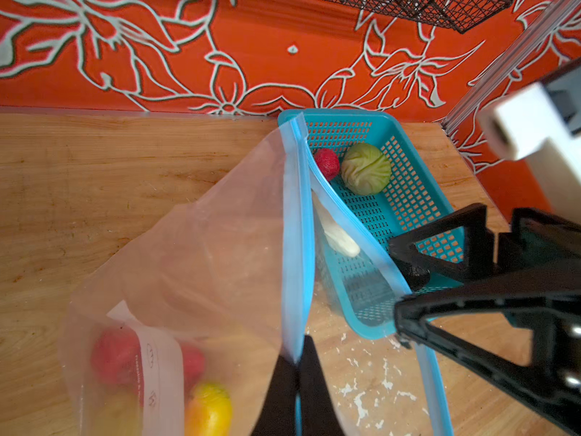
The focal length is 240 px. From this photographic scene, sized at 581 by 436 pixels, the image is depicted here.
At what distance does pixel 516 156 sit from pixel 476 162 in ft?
2.469

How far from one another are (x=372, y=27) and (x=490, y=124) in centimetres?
45.5

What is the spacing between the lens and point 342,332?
0.381 meters

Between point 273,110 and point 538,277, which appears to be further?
point 273,110

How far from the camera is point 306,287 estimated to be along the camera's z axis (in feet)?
0.282

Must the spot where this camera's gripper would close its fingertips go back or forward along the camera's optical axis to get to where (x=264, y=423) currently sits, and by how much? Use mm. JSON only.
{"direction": "back", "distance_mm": 35}

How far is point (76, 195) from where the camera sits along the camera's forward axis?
37.2 cm

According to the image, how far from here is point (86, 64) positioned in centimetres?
40.4

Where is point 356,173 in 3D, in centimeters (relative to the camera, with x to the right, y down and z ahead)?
(12.4, -7.9, 45.1)

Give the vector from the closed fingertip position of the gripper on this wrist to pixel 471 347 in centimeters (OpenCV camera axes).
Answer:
(8.9, 1.3, 2.6)

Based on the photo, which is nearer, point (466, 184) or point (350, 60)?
point (350, 60)

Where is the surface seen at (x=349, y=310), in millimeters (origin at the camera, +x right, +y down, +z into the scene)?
(70, 101, 287)

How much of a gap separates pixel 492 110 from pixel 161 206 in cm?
41.9

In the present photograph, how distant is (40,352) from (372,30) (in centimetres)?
69.6

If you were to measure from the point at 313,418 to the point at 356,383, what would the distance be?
351 millimetres

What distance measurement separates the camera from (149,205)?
0.394 meters

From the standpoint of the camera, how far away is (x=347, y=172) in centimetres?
46.3

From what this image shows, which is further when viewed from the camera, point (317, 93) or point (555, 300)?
point (317, 93)

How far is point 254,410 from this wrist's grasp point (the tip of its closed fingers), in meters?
0.267

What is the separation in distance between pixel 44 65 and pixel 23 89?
63 mm

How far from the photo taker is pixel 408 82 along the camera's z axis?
610 millimetres

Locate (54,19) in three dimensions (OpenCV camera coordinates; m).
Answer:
(-0.341, -0.268, 0.348)

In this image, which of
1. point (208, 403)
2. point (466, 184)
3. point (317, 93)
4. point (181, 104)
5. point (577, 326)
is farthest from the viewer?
point (466, 184)

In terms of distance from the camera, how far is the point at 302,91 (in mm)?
554

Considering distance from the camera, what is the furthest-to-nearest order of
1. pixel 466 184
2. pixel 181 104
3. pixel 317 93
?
pixel 466 184 → pixel 317 93 → pixel 181 104

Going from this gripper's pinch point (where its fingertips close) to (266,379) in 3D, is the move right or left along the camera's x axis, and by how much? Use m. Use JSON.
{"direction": "left", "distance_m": 0.031}

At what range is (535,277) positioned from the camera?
10.5 cm
